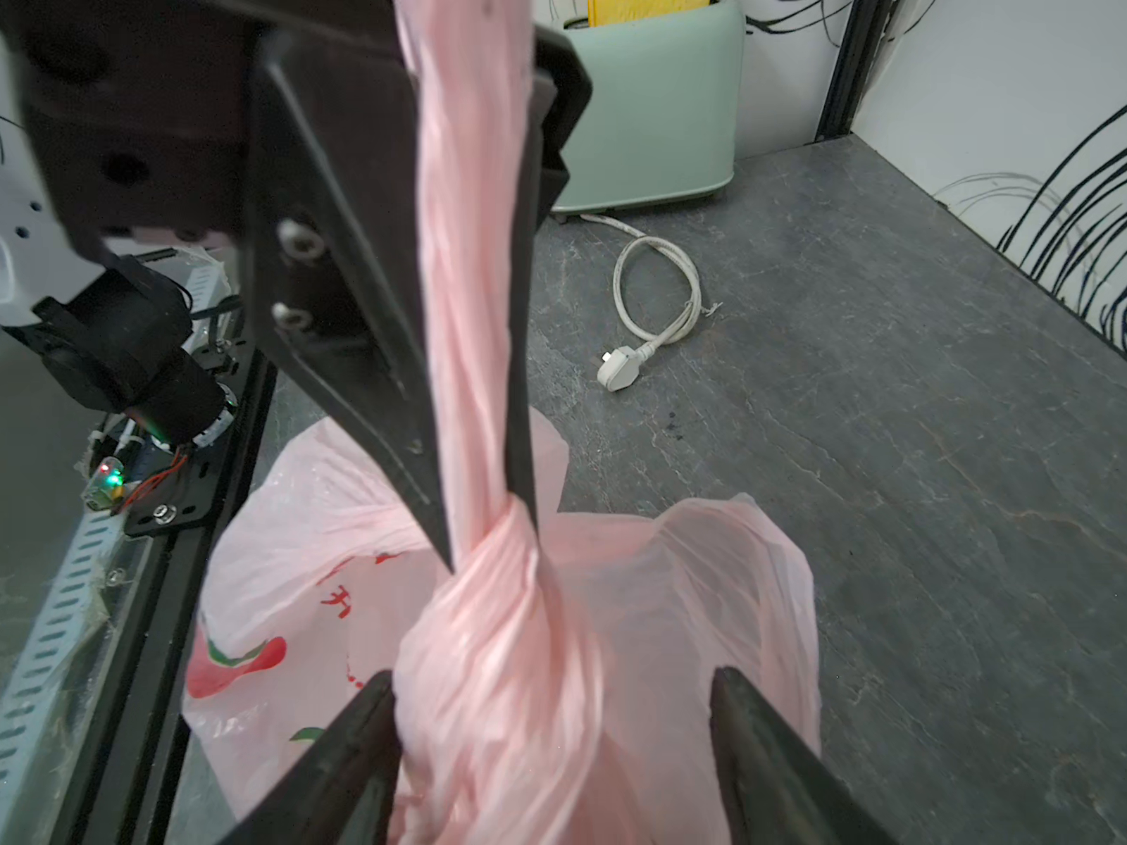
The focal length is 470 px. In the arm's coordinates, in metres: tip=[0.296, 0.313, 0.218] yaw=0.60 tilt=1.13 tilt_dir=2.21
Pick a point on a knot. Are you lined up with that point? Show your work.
Knot: at (501, 558)
Spot straight below the gripper: (560, 690)
Offset right in the image ≈ -0.006 m
Offset up in the image ≈ 0.010 m
Image right, in the arm's axes = (cos(yaw), sin(yaw)) = (cos(0.60), sin(0.60)) = (0.825, 0.565)
Image up, in the arm's axes = (-sin(yaw), cos(yaw)) = (-0.565, 0.825)
Move = offset right * image right + offset up * image up = -0.006 * (0.825, 0.565) + 0.010 * (-0.565, 0.825) = (-0.011, 0.005) m
Target = tip + move = (0.296, 0.313) + (-0.011, 0.005) = (0.285, 0.318) m
Distance to move = sqrt((-0.011)^2 + 0.005^2) = 0.012 m
Lined up (within 0.02 m)? 0.012 < 0.02, so yes
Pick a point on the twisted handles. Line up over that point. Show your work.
Twisted handles: at (464, 294)
Spot straight below the gripper: (560, 690)
Offset right in the image ≈ -0.009 m
Offset up in the image ≈ 0.036 m
Image right, in the arm's axes = (cos(yaw), sin(yaw)) = (cos(0.60), sin(0.60)) = (0.825, 0.565)
Image up, in the arm's axes = (-sin(yaw), cos(yaw)) = (-0.565, 0.825)
Move = offset right * image right + offset up * image up = -0.009 * (0.825, 0.565) + 0.036 * (-0.565, 0.825) = (-0.028, 0.025) m
Target = tip + move = (0.296, 0.313) + (-0.028, 0.025) = (0.268, 0.338) m
Distance to move = sqrt((-0.028)^2 + 0.025^2) = 0.038 m
Lined up before moving (within 0.02 m)? 0.038 >= 0.02, so no
